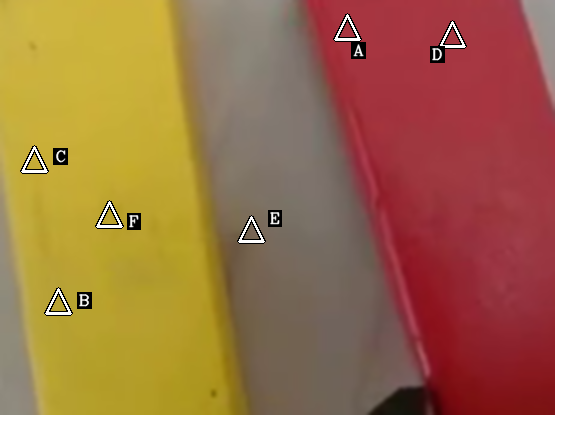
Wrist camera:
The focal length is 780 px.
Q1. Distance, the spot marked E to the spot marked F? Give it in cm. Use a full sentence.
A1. The Euclidean distance from the spot marked E to the spot marked F measures 1.9cm.

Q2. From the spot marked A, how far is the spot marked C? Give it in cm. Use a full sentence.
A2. Measured point to point, the spot marked A and the spot marked C are 3.9cm apart.

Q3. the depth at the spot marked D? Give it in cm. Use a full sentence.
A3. The spot marked D lies at roughly 9.4cm from the camera.

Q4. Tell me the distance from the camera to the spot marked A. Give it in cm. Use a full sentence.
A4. The depth of the spot marked A is 9.6cm.

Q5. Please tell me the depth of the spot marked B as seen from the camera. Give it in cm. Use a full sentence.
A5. The distance between the camera and the spot marked B comes out to 9.6cm.

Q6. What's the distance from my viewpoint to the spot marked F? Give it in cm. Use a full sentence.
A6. The camera depth at the spot marked F is 9.6cm.

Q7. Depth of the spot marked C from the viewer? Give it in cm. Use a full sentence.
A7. The estimated depth of the spot marked C from the camera is 9.9cm.

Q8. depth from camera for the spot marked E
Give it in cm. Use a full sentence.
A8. Along the camera's viewing axis, the spot marked E is 10.7cm out.

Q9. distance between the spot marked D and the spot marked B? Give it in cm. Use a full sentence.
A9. The distance from the spot marked D to the spot marked B is 5.6cm.

